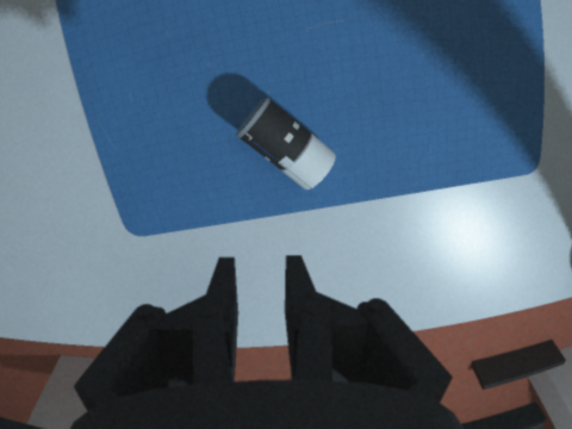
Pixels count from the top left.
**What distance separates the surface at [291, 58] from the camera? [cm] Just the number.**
23.1

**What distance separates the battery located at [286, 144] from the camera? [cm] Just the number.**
22.5

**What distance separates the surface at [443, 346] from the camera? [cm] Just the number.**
174.9

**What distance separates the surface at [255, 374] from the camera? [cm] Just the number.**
176.7

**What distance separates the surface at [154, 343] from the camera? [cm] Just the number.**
7.8

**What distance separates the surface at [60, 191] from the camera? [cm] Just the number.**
26.6

